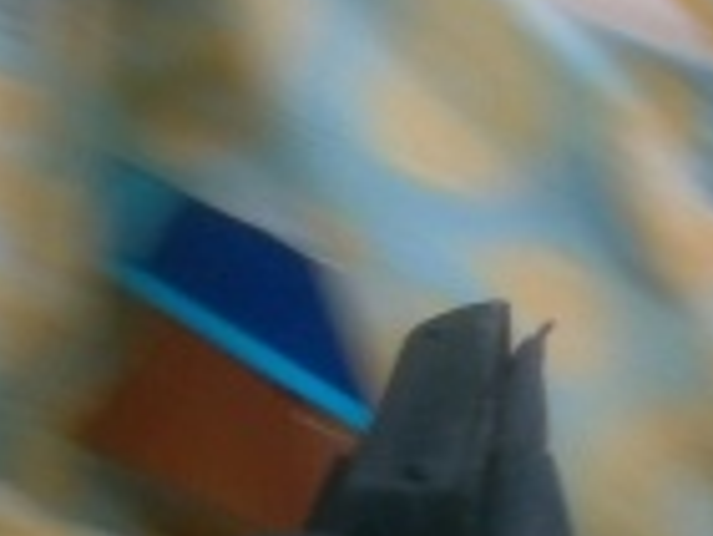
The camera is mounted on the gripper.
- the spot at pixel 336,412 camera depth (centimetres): 23.7
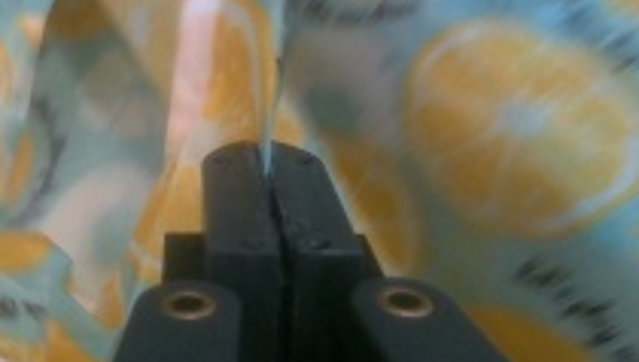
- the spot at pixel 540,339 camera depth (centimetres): 13.9
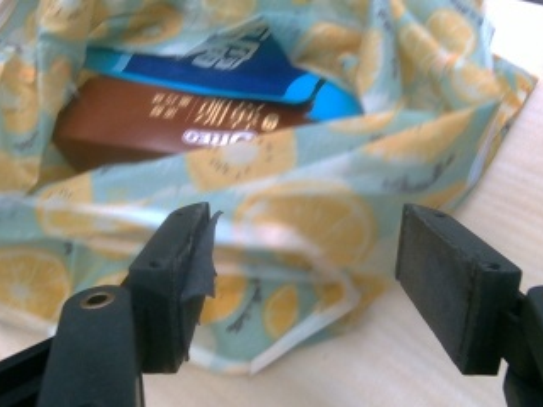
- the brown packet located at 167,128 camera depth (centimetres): 21.0
